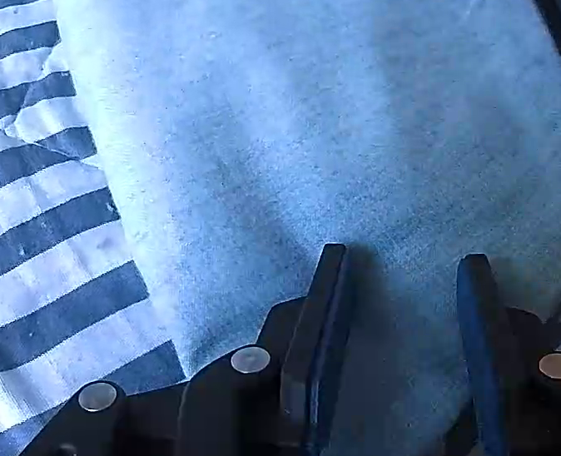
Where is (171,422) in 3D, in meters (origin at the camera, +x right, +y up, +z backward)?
(-0.018, -0.030, -0.075)

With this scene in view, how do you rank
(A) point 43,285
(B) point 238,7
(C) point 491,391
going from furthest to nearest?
1. (B) point 238,7
2. (A) point 43,285
3. (C) point 491,391

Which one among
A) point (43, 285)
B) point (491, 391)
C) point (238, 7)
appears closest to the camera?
point (491, 391)

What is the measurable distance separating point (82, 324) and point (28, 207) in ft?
0.098

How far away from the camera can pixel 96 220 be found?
0.116 metres

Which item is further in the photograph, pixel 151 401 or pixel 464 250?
pixel 464 250

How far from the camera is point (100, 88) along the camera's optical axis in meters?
0.118

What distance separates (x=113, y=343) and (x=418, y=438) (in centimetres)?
7.0

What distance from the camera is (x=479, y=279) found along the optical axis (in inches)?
3.87

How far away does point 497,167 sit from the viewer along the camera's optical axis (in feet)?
0.442

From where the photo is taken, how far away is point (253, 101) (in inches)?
4.84

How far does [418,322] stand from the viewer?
117mm

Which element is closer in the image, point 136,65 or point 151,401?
point 151,401

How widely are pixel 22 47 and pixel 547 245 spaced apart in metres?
0.161

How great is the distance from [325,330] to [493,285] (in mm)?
36

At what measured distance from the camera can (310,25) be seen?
0.134 meters

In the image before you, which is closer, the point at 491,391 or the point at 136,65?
the point at 491,391

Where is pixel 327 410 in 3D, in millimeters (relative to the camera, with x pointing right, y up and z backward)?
(6, -30, -81)

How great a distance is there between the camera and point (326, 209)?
12.0cm

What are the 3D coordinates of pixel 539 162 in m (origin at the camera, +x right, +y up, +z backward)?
(0.077, 0.018, -0.139)

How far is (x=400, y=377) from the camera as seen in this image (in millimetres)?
112

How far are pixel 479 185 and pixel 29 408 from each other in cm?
12.5
